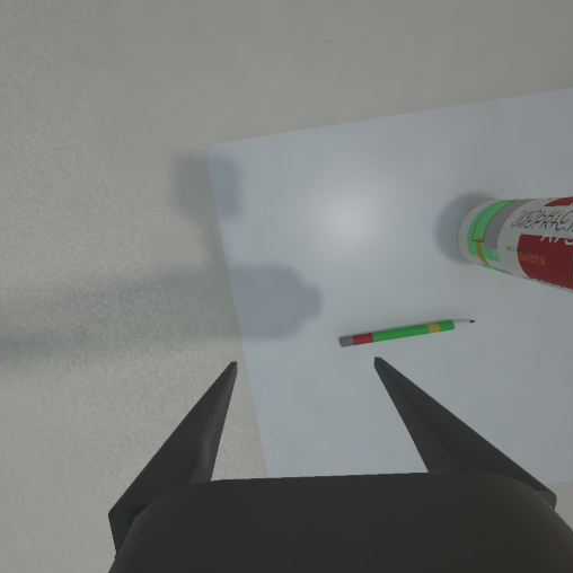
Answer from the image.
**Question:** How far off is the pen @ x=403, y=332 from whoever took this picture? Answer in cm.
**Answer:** It's roughly 26.3 centimetres from the lens.

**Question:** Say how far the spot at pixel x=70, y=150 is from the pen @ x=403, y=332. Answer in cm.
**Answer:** Close to 31.4 centimetres.

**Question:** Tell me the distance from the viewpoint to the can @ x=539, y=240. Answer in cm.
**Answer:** It's roughly 16.4 centimetres from the lens.

